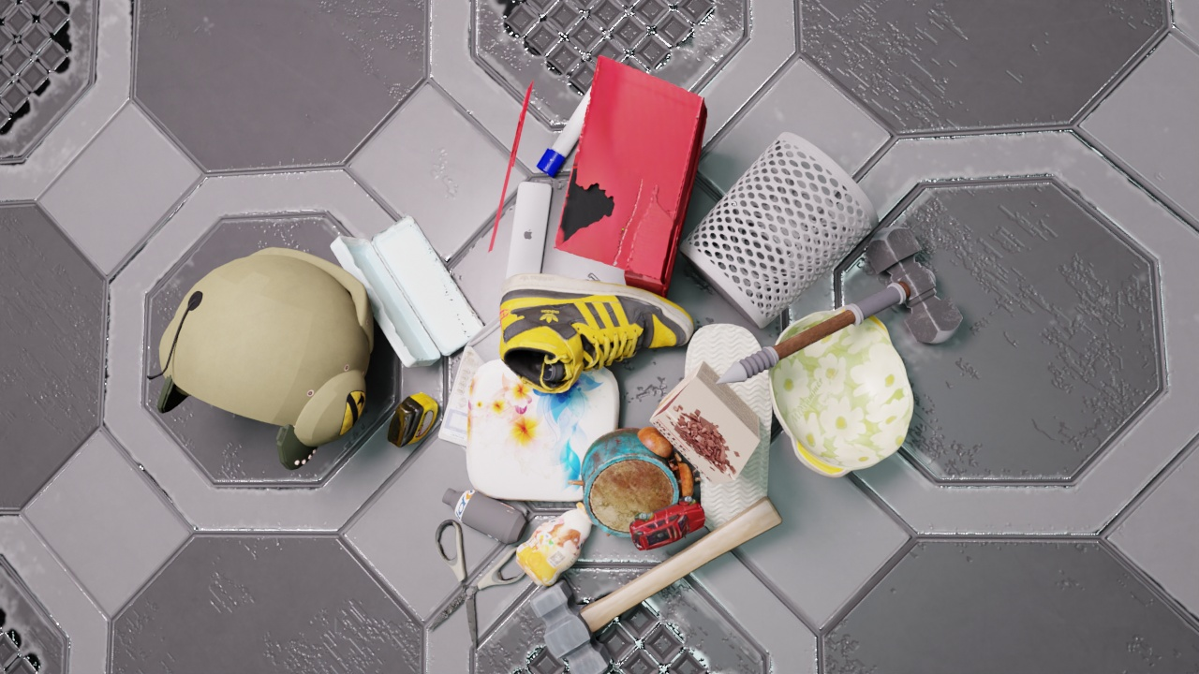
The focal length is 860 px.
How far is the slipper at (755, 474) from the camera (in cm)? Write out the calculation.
Opposite edges: (713, 323), (737, 516)
True span parallel to the image plane ≈ 23.9 cm
Apparent span = √((737 - 713)² + (516 - 323)²) = 194 px
Depth = focal length × true span / apparent span = 860 × 23.9 / 194 = 105.9 cm
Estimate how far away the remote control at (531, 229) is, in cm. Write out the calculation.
Opposite edges: (535, 181), (523, 273)
True span parallel to the image plane ≈ 12.3 cm
Apparent span = √((535 - 523)² + (273 - 181)²) = 93 px
Depth = focal length × true span / apparent span = 860 × 12.3 / 93 = 113.7 cm
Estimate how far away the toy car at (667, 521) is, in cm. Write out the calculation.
Opposite edges: (632, 540), (703, 509)
True span parallel to the image plane ≈ 9.1 cm
Apparent span = √((703 - 632)² + (540 - 509)²) = 77 px
Depth = focal length × true span / apparent span = 860 × 9.1 / 77 = 101.6 cm
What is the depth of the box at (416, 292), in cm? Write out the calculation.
Opposite edges: (345, 236), (427, 365)
True span parallel to the image plane ≈ 19.9 cm
Apparent span = √((427 - 345)² + (365 - 236)²) = 153 px
Depth = focal length × true span / apparent span = 860 × 19.9 / 153 = 111.9 cm
